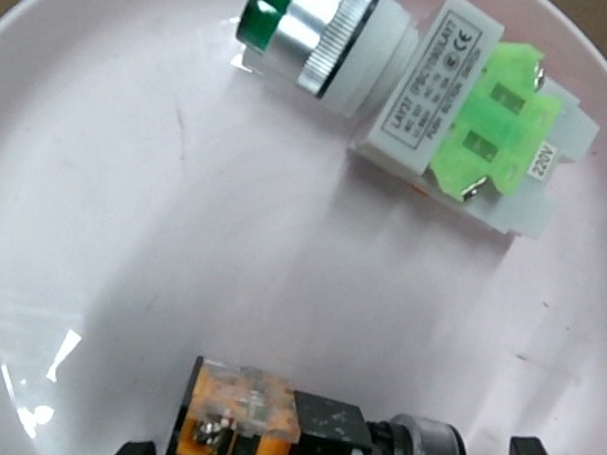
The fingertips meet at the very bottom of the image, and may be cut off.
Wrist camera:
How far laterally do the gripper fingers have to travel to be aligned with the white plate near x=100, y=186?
0.054 meters to the left
